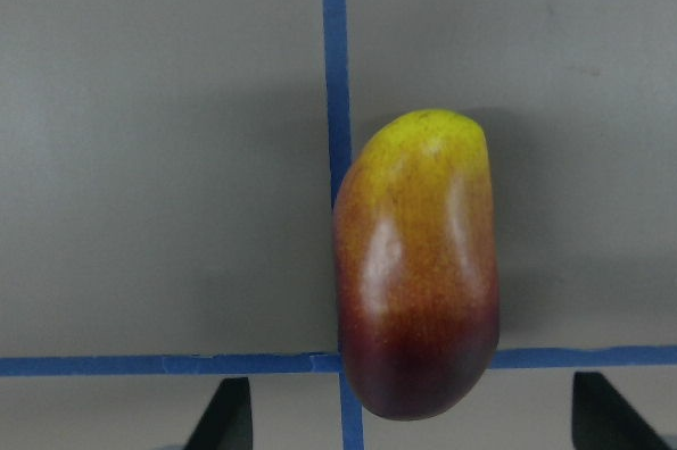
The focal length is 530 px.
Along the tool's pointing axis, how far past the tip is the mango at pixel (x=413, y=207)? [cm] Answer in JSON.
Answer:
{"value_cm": 2.6}
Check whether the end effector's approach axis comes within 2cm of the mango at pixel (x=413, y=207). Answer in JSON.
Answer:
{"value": false}
